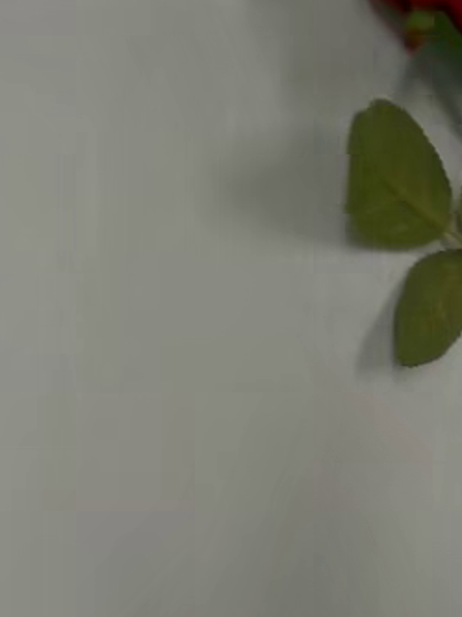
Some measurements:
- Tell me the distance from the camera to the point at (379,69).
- About 28.0 cm.
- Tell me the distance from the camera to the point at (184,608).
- About 23.9 cm.
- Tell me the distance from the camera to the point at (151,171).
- About 25.1 cm.
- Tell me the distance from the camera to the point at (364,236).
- About 26.9 cm.
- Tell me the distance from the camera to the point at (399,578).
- About 26.3 cm.
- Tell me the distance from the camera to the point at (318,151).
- About 27.0 cm.
